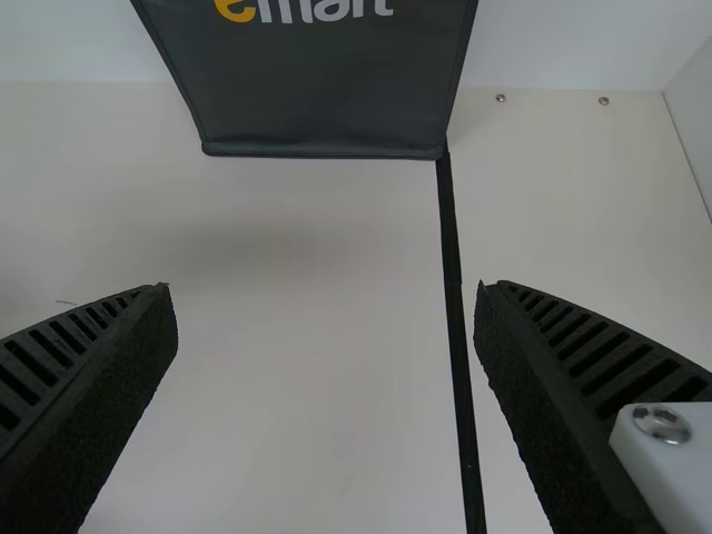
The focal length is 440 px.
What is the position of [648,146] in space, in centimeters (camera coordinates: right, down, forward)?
(37.1, -15.3, 55.0)

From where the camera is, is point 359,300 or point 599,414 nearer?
point 599,414

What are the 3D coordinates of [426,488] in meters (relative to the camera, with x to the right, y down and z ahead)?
(0.062, 0.197, 0.384)

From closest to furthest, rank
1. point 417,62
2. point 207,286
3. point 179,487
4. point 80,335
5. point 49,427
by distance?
point 49,427
point 80,335
point 179,487
point 417,62
point 207,286

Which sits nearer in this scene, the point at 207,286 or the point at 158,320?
the point at 158,320

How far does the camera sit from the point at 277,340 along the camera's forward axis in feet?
1.439

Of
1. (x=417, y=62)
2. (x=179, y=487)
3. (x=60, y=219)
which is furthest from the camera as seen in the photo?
(x=60, y=219)

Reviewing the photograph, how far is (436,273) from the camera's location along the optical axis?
18.59 inches

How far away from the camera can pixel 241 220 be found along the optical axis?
1.630ft

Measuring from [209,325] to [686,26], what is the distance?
0.640 metres

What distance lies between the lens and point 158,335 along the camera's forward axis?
105 millimetres

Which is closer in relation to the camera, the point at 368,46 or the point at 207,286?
the point at 368,46

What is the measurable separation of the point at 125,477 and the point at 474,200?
17.82 inches

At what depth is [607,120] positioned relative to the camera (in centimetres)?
56.8

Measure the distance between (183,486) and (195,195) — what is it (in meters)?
0.308

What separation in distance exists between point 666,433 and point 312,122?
481 mm

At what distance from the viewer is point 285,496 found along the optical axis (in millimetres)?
379

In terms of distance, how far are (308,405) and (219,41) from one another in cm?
34.5

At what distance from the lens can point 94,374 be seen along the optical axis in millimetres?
78

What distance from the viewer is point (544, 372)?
0.080 metres

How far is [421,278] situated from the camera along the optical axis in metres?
0.469

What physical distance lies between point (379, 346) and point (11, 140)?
524mm

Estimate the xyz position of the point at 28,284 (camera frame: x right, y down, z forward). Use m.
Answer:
(-0.351, 0.019, 0.461)
